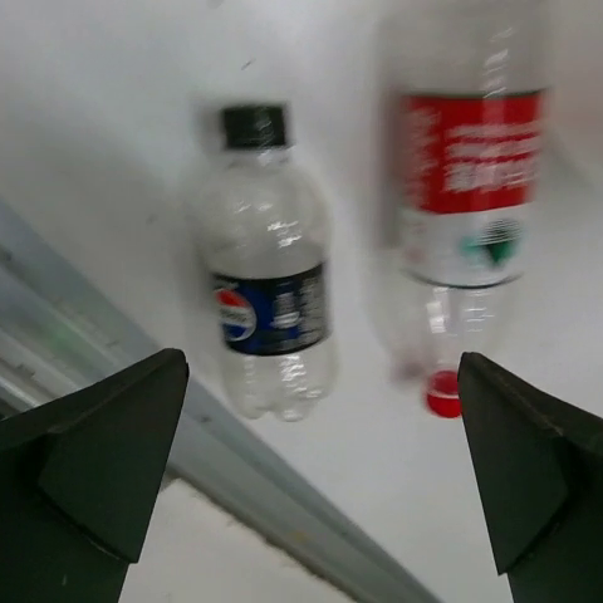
how far sideways is the dark cap near (x=255, y=127) from the tool tip
Answer in a sentence.
=> The left/right gap between the gripper fingers and the dark cap near (x=255, y=127) measures 0.033 m to the left.
How far ahead, along the approach direction, is the dark cap near (x=255, y=127) from the gripper fingers? Answer in a sentence.
=> For the fingertips to be even with the dark cap near (x=255, y=127), the arm must advance 0.124 m.
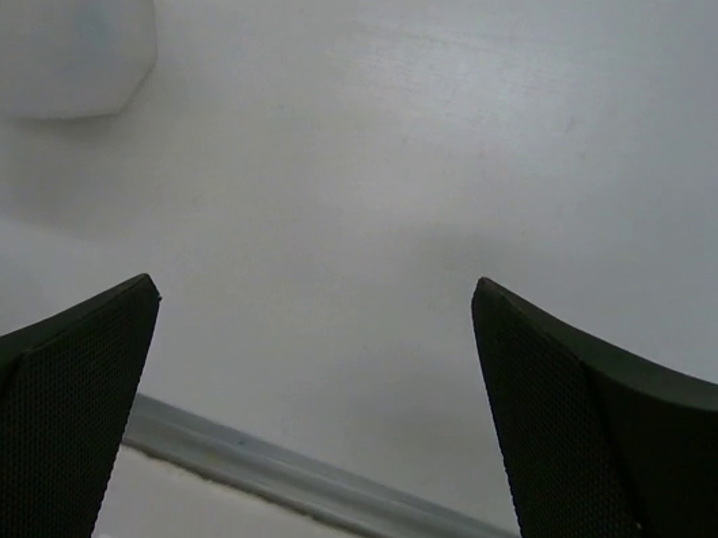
how far sideways is the bin near (x=11, y=15) from the tool tip
Answer in a sentence.
=> The left/right gap between the gripper fingers and the bin near (x=11, y=15) measures 0.208 m to the left.
How far ahead, along the approach direction, is the rail near (x=282, y=470) from the gripper fingers? Answer in a sentence.
=> For the fingertips to be even with the rail near (x=282, y=470), the arm must advance 0.053 m.
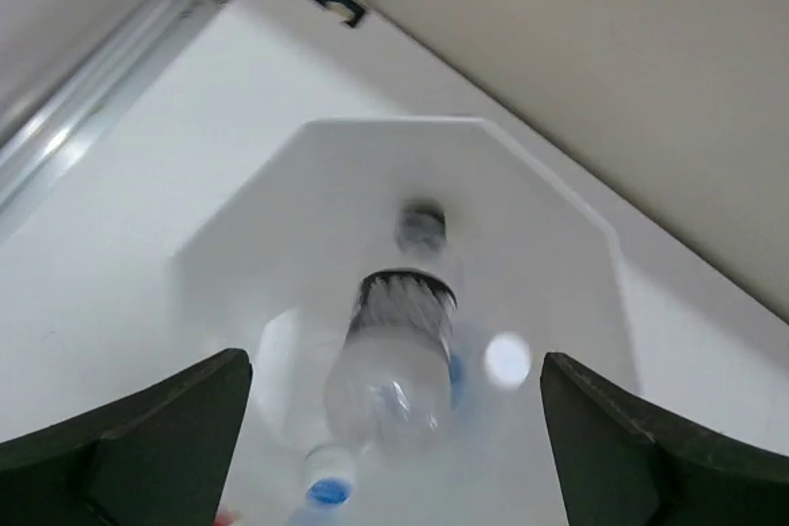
how far sideways is the bin near (x=563, y=198) from the tool tip
Answer in a sentence.
=> The left/right gap between the gripper fingers and the bin near (x=563, y=198) measures 0.082 m to the right.
How far ahead, along the approach direction, is the bin near (x=563, y=198) from the gripper fingers? Answer in a sentence.
=> For the fingertips to be even with the bin near (x=563, y=198), the arm must advance 0.130 m.
